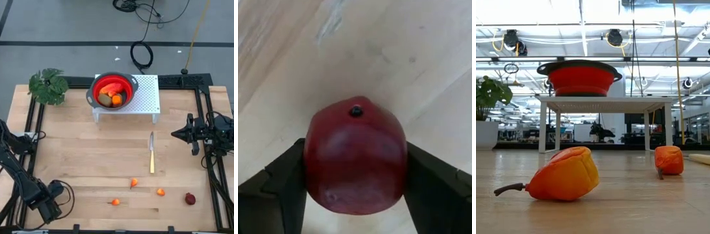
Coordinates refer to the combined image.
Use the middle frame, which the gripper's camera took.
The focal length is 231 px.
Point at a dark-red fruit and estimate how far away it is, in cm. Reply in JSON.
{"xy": [355, 164], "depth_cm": 8.3}
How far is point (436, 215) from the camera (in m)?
0.071
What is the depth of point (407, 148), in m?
0.094
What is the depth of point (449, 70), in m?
0.103
